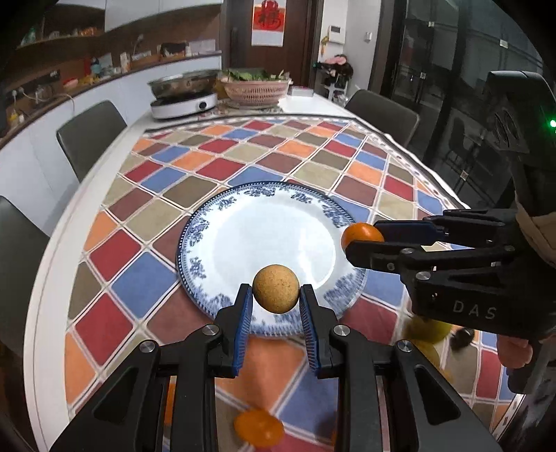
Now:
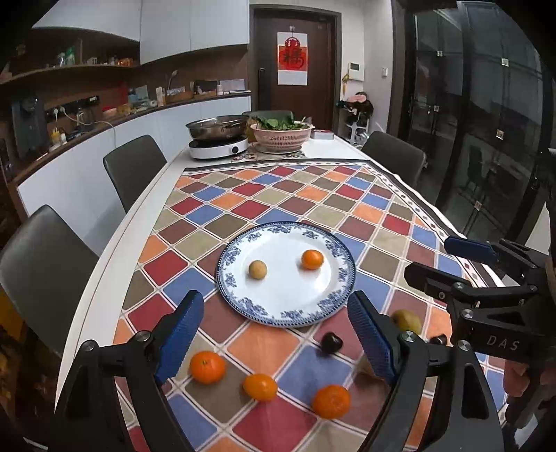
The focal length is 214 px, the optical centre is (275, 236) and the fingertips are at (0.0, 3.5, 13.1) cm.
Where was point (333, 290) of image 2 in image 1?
[342, 275]
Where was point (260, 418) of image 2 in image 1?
out of view
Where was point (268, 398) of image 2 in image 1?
[272, 444]
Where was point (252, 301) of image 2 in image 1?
[230, 300]
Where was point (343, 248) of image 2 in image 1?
[346, 215]
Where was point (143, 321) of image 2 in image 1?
[91, 335]
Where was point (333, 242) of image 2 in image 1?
[332, 207]
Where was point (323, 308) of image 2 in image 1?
[332, 303]
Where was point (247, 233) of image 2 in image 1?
[217, 199]
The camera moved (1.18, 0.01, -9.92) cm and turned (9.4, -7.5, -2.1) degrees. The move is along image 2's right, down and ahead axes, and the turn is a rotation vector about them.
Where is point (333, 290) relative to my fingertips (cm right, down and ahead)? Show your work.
Match in image 1: (342, 275)
Lens distortion: small
With the camera's turn undone = (342, 275) rotated by (-9.4, 7.5, 2.1) degrees = (376, 319)
Parallax in x = 376 − 333 = 43 px
Pixels from centre = 376 − 275 = 101 px
Depth = (focal length × move right − pixels from centre × move ahead) ÷ parallax = (214 × 1.18 − 101 × (-9.92)) ÷ 43 = (252.52 − (-1001.92)) ÷ 43 = 1254.44 ÷ 43 = 29.2 cm
Right of the camera ≈ 8.3 cm
Down from the camera ≈ 7.7 cm
Offset = (right, down, depth) − fingertips = (8.3, 7.7, 29.2) − (0.0, 3.5, 13.1) = (8.3, 4.2, 16.1) cm
Is that point where the fingertips would close? no
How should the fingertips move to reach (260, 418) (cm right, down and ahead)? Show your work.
Match in image 1: out of view, so can't triangulate
Depth ≈ 16.7 cm
Right of the camera ≈ -1.6 cm
Down from the camera ≈ 19.5 cm
Offset = (right, down, depth) − fingertips = (-1.6, 19.5, 16.7) − (0.0, 3.5, 13.1) = (-1.6, 16.0, 3.6) cm
Is that point where the fingertips would close? no
